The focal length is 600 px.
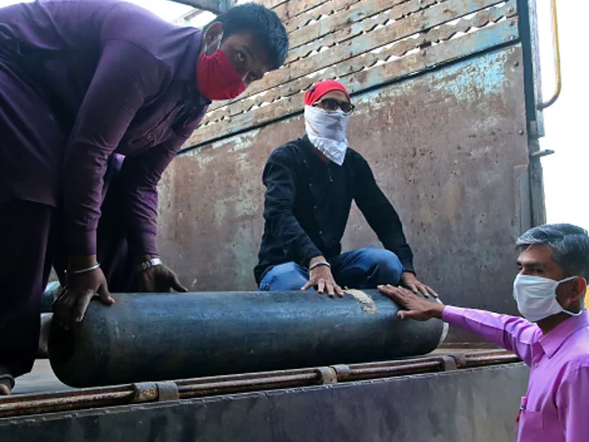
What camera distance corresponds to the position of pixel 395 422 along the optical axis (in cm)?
163

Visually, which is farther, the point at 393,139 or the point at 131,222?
the point at 393,139

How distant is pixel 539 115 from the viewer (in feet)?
9.68

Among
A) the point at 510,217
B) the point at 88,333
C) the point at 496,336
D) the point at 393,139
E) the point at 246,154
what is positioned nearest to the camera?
the point at 88,333

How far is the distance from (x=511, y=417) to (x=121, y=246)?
4.75ft

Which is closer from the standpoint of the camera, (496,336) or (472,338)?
(496,336)

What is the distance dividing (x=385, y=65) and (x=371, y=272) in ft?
5.07

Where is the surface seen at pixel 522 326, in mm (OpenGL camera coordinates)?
(681, -315, -1778)

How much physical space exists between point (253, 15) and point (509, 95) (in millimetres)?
1761

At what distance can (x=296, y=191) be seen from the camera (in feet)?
9.03

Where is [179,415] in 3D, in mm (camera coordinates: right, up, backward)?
(-244, -410, -1268)

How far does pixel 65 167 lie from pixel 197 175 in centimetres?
331

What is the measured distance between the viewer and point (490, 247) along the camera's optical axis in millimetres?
3012

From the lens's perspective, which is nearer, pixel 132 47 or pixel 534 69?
pixel 132 47

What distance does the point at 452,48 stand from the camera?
3.23 meters

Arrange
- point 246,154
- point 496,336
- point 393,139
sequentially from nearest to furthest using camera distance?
point 496,336, point 393,139, point 246,154

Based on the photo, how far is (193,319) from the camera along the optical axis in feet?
5.42

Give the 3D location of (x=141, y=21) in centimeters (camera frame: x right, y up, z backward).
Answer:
(-42, 55, -163)

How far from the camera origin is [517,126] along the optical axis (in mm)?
2965

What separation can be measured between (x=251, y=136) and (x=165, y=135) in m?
2.43

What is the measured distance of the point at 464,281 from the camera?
310 cm

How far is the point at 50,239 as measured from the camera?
5.69 ft

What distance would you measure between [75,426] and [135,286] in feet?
3.21
